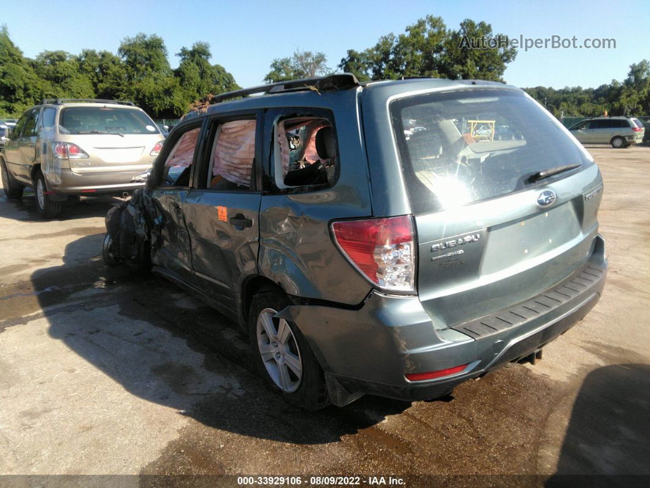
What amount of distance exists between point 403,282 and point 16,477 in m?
2.18

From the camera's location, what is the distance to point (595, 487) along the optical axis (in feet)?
7.35

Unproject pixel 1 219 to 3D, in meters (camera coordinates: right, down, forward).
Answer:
(-6.02, -0.46, 8.87)

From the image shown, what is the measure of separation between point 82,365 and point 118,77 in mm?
71822

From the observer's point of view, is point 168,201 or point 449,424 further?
point 168,201

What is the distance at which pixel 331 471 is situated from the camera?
2416mm

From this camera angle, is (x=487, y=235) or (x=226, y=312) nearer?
(x=487, y=235)

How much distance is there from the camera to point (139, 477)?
2408mm

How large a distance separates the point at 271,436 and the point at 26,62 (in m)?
71.1

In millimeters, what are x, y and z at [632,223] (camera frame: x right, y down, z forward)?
(4684, -308, 7262)

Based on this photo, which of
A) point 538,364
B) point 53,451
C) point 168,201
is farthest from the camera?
point 168,201

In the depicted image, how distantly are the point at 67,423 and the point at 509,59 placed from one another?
69.2m

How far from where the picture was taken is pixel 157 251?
466 centimetres

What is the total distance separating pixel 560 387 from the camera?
3063mm

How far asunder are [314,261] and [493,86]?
1.55m

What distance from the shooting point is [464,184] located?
7.71 feet

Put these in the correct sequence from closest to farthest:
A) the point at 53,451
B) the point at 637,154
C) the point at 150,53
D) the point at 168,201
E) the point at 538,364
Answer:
the point at 53,451 < the point at 538,364 < the point at 168,201 < the point at 637,154 < the point at 150,53

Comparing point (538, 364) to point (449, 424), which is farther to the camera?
point (538, 364)

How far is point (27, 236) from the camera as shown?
7523mm

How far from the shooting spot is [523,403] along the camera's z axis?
2.90m

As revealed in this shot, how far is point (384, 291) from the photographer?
2.18 meters

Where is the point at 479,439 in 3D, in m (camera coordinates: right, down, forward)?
(0.85, 1.07, 2.61)

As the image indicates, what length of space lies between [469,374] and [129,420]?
2.02m
